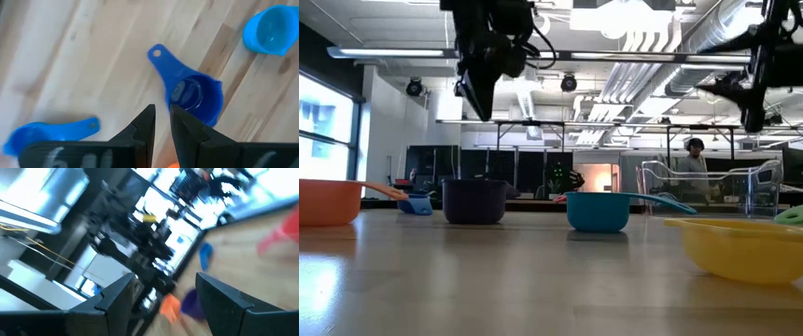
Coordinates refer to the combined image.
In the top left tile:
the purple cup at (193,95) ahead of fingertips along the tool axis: 16 centimeters
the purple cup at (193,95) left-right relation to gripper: right
